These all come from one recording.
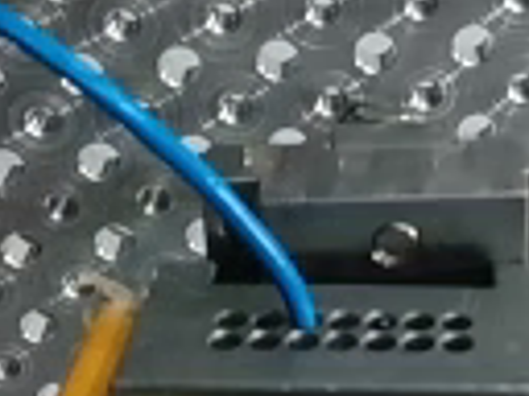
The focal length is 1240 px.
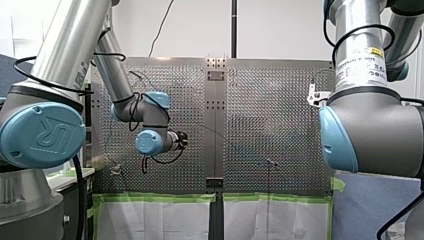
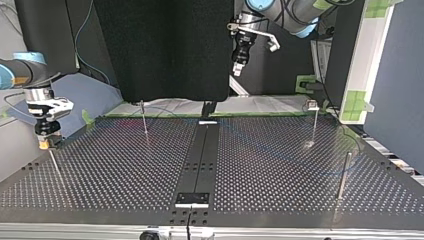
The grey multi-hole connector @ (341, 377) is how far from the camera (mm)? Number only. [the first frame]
125
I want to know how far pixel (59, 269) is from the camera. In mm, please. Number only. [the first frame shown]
280
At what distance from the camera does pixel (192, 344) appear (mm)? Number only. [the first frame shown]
130
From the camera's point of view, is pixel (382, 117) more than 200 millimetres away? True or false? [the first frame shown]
true
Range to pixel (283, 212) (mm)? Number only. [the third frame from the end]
134
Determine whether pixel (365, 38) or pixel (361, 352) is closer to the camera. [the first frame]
pixel (361, 352)
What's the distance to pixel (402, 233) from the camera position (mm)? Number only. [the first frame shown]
132
